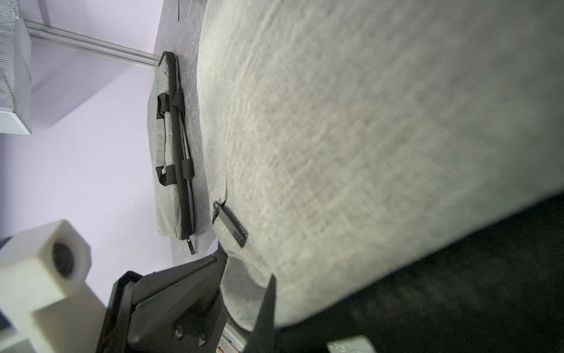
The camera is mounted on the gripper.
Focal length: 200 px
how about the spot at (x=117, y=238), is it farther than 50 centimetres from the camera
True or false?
True
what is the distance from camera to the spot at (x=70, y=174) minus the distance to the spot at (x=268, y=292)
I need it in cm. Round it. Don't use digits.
Fifty centimetres
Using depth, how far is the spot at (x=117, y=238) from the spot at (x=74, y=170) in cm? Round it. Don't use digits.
Twenty-three centimetres
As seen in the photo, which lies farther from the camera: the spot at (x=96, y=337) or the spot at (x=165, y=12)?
The spot at (x=165, y=12)
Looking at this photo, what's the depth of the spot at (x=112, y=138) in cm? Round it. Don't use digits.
Sixty-four centimetres
